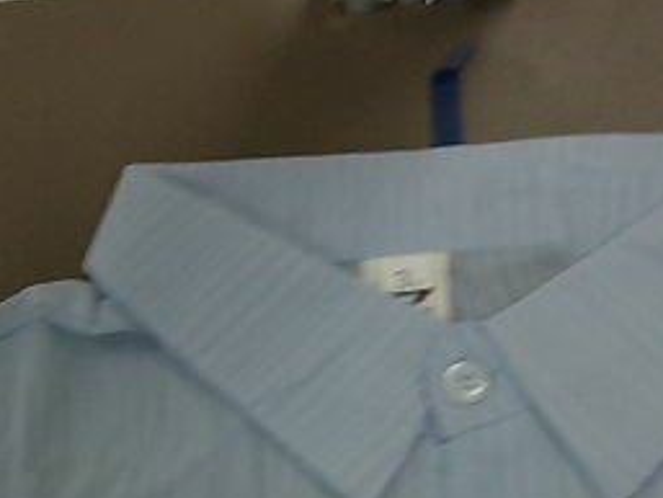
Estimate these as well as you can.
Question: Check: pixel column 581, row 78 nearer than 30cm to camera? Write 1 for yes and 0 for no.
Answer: 0

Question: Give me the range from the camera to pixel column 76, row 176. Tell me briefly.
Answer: 39.8cm, roughly.

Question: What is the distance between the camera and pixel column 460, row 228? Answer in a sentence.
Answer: I'd say 37.4cm.

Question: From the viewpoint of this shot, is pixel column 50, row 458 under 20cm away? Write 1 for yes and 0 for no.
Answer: 0

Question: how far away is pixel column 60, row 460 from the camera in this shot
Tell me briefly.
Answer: 34.0cm or so.

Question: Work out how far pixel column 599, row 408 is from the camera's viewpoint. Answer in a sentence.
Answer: Its depth is about 33.8cm.

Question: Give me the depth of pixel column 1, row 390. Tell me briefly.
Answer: Around 35.4cm.

